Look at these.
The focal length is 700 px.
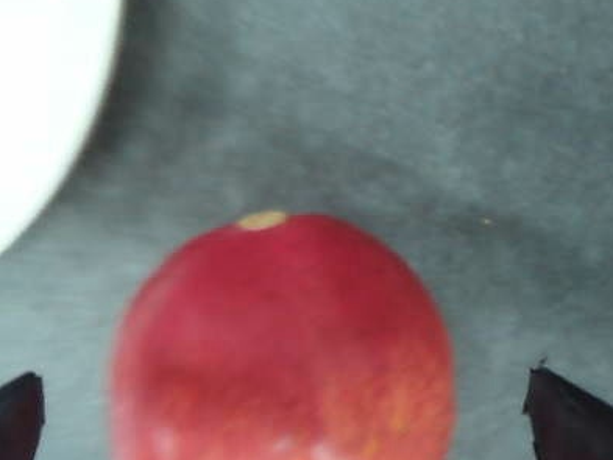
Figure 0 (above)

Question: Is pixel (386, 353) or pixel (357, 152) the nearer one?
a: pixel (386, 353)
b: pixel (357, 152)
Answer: a: pixel (386, 353)

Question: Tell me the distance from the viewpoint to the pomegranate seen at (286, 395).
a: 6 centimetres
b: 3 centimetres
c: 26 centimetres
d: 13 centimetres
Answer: d: 13 centimetres

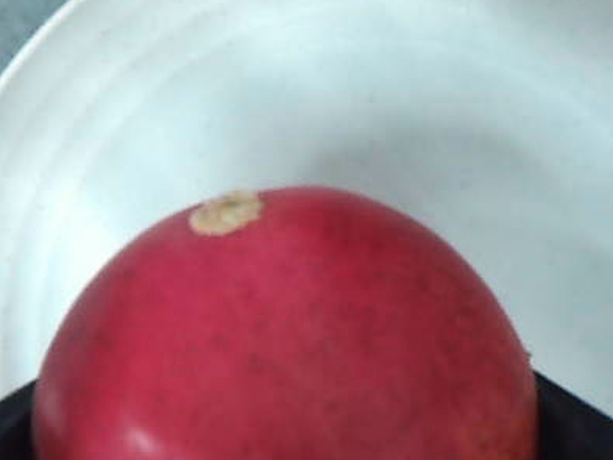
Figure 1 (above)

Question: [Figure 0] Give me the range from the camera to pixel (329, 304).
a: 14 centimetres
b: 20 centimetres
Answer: a: 14 centimetres

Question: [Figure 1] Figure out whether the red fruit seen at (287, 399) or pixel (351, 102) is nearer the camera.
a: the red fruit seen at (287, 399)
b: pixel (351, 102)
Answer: a: the red fruit seen at (287, 399)

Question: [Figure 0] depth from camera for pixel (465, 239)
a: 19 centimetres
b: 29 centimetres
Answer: a: 19 centimetres

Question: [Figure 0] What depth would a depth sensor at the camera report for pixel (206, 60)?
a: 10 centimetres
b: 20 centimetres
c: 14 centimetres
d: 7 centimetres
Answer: b: 20 centimetres

